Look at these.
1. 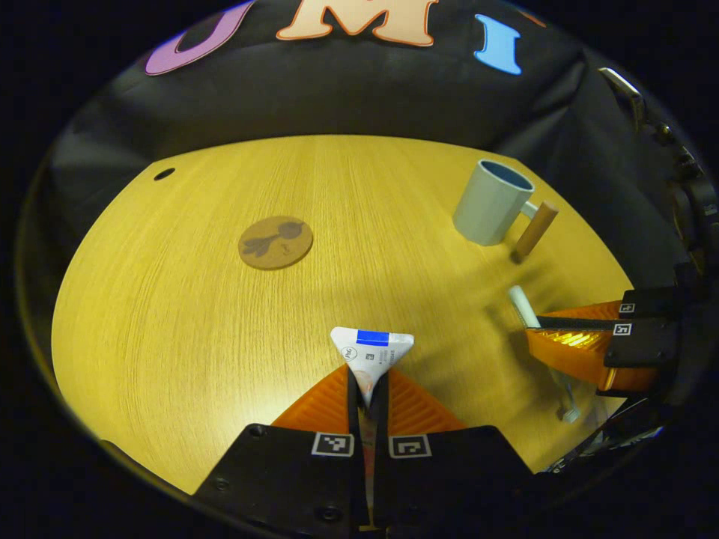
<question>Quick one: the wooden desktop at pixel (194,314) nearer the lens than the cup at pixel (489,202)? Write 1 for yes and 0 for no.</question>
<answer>1</answer>
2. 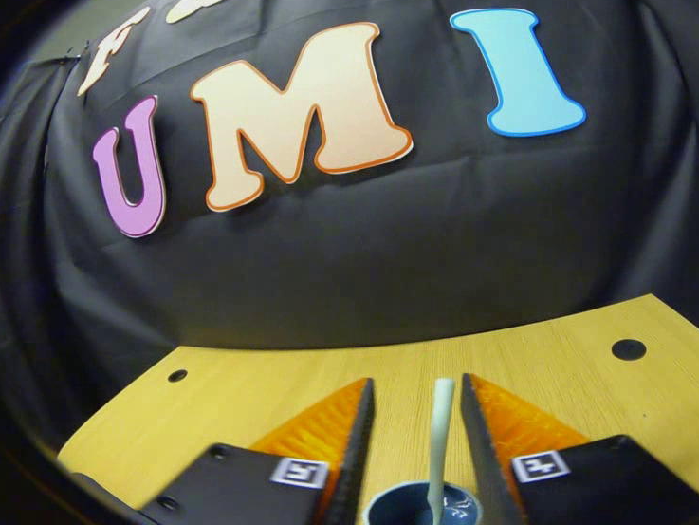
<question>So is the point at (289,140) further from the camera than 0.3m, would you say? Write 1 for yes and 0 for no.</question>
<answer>1</answer>
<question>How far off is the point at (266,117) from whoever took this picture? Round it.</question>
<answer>That's 0.46m.</answer>
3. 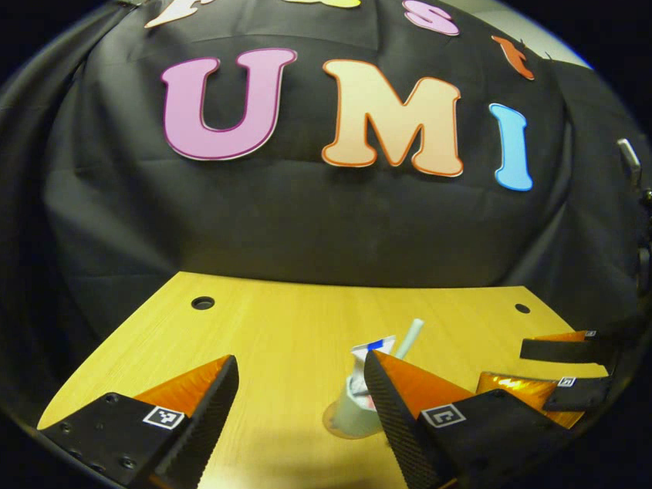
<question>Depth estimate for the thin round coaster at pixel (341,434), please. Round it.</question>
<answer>Estimated at 0.24m.</answer>
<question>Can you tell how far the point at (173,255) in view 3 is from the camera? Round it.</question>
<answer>The depth is 0.58m.</answer>
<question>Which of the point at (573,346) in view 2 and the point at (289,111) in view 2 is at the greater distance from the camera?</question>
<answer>The more distant is the point at (289,111) in view 2.</answer>
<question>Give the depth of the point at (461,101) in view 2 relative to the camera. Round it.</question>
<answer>Depth: 0.39m.</answer>
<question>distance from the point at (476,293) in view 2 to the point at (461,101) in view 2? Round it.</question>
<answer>Just about 0.37m.</answer>
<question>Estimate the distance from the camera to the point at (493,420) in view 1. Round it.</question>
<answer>Its depth is about 0.15m.</answer>
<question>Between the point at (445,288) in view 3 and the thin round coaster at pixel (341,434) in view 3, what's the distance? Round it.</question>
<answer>It comes to 0.55m.</answer>
